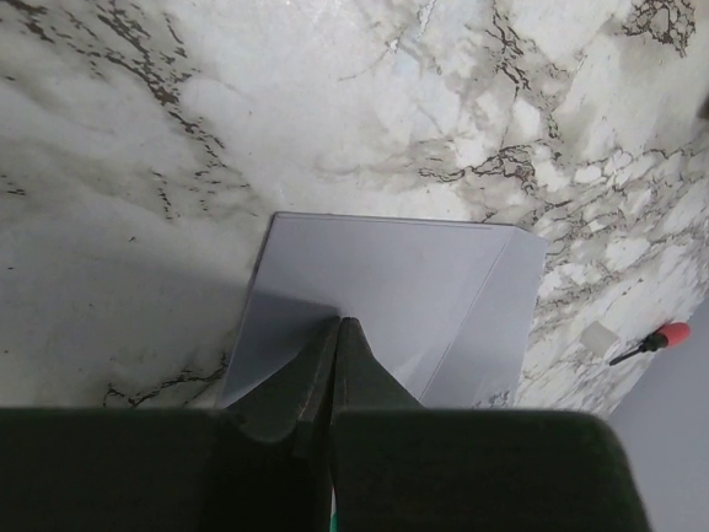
The actual distance between the surface at (267, 360) and the surface at (704, 423) is close to seventy-five centimetres.
The surface at (530, 39) lies at roughly thirteen centimetres from the camera.
Relative to the camera, the surface at (704, 423) sits at a depth of sixty-six centimetres.
In the comparison between the surface at (267, 360) and the surface at (680, 175), the closer to the camera is the surface at (267, 360).
The range from the camera to the surface at (267, 28) is nine centimetres.
Between the surface at (242, 160) and the surface at (161, 57), the greater distance from the camera belongs to the surface at (242, 160).
